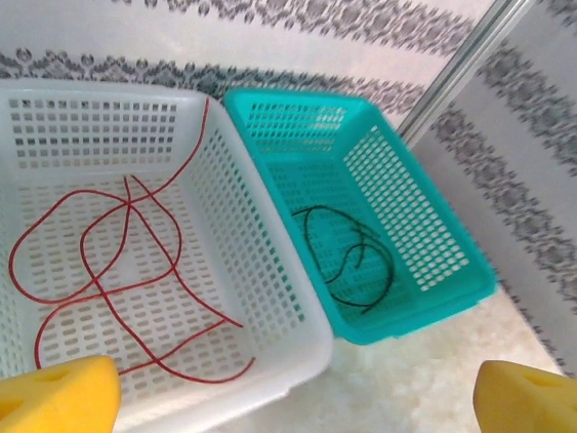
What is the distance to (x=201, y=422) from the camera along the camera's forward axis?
10.63 inches

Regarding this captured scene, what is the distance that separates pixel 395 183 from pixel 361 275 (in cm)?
15.0

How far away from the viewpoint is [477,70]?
72.1cm

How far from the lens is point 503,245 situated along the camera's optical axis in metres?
0.720

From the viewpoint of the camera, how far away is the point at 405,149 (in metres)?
0.587

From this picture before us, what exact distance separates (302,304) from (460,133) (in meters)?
0.559

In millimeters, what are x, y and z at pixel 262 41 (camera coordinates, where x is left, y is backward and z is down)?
(33, -536, -229)

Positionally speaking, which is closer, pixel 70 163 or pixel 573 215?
pixel 70 163

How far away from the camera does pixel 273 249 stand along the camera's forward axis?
40.4 centimetres

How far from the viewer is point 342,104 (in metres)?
0.613

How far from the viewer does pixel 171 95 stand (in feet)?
1.518

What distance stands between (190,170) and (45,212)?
16.5 cm

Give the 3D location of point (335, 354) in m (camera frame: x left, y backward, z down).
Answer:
(-0.055, -0.462, 0.160)

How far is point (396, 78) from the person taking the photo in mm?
714

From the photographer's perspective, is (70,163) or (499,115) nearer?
(70,163)

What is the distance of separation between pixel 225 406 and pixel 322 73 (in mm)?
507

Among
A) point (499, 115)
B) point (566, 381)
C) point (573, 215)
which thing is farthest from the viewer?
point (499, 115)

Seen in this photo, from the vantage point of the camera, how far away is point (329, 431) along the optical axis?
405 mm

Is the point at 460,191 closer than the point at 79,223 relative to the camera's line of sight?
No

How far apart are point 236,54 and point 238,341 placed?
0.361m

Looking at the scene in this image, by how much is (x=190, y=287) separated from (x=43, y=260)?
0.143m

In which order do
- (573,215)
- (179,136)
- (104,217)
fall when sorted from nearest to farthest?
(104,217) < (179,136) < (573,215)

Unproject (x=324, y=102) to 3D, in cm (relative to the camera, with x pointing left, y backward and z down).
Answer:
(-5.3, -59.3, -16.6)
